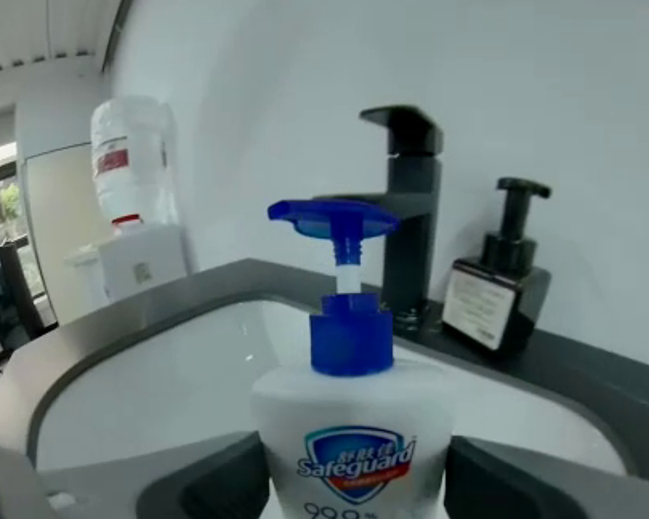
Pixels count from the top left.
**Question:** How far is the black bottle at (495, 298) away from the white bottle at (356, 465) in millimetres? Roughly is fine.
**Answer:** approx. 161 millimeters

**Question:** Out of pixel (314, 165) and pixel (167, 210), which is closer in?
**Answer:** pixel (314, 165)

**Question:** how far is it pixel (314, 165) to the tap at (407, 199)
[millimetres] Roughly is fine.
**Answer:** approx. 249 millimeters

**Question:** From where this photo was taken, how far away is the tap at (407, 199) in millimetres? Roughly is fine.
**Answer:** approx. 160 millimeters

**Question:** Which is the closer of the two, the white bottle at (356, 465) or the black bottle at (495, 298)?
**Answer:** the white bottle

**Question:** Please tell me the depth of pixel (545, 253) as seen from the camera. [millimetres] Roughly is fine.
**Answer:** approx. 187 millimeters

